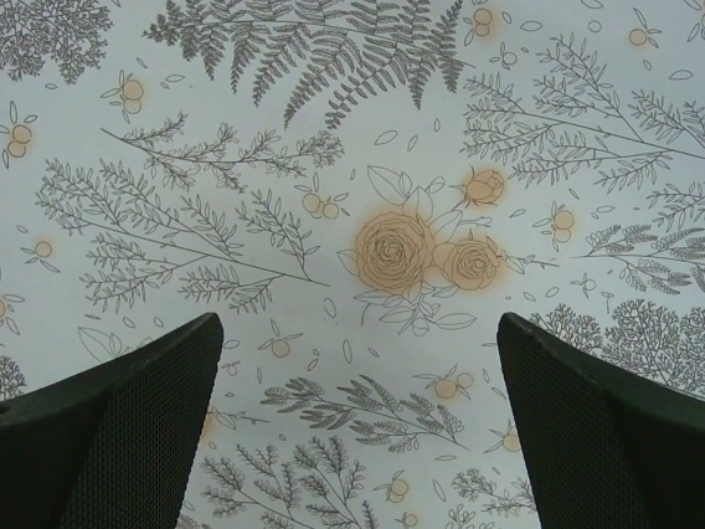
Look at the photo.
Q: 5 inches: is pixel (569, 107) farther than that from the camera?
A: Yes.
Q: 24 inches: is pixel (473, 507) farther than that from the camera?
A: No.
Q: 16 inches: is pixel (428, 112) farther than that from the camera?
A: No.
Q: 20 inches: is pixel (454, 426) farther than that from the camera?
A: No.
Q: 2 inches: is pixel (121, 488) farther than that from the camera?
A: Yes.
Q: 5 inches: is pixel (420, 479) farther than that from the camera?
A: Yes.
